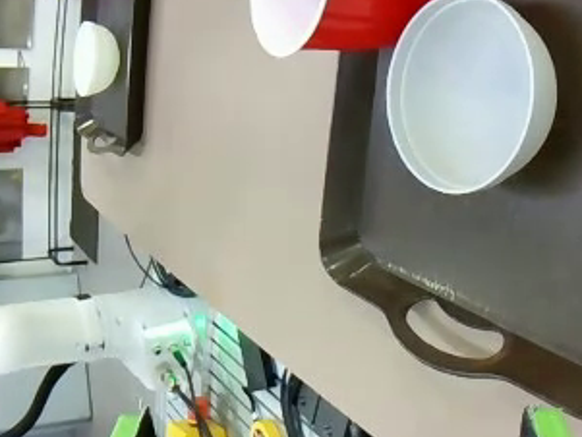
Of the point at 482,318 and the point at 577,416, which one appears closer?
the point at 577,416

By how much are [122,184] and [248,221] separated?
0.412m

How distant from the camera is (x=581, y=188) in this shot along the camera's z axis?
0.370 meters

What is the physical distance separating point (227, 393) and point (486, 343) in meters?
0.747

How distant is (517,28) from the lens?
357mm

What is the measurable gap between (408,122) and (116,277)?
4.427m

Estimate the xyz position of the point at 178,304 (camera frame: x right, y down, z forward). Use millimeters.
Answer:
(-193, 147, 1189)

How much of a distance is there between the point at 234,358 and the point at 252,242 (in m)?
0.410

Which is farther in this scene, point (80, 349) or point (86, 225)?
point (86, 225)

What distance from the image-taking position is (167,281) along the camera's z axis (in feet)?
3.974

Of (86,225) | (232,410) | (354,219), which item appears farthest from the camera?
(86,225)

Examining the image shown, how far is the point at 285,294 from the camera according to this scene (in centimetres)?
65.9

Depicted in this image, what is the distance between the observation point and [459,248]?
456mm

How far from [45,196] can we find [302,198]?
4.199 metres

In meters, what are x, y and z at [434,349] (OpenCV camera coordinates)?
(0.091, 0.083, 0.434)

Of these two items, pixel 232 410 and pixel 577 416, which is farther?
pixel 232 410

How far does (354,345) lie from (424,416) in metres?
0.096

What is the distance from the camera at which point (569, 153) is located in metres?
0.375

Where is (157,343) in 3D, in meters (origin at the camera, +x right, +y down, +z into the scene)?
(-0.226, 0.209, 1.156)

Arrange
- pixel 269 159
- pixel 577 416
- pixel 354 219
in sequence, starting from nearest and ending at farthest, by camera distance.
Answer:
pixel 577 416 → pixel 354 219 → pixel 269 159

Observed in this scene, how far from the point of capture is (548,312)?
1.292ft

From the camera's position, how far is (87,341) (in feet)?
3.666

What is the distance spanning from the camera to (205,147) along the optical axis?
792mm
